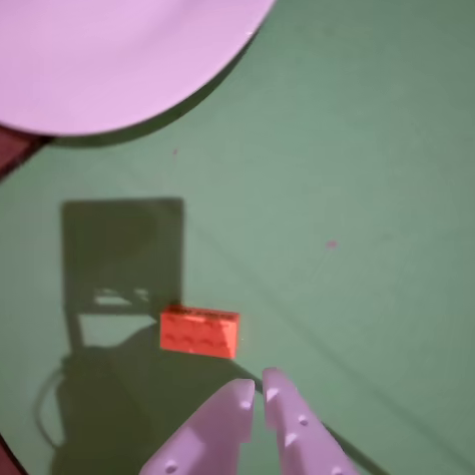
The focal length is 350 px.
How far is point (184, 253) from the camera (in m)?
0.164
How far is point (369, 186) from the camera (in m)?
0.143
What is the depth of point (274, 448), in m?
0.163
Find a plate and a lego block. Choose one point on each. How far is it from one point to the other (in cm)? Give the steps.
Plate: pixel (75, 55), depth ≈ 15.5 cm
Lego block: pixel (199, 330), depth ≈ 15.5 cm
Offset in the image plane ≈ 13.4 cm
Depth offset = 15.5 - 15.5 = 0.0 cm
Straight-line distance = √(offset in the image plane² + depth offset²) = √(13.4² + 0.0²) = 13.4 cm
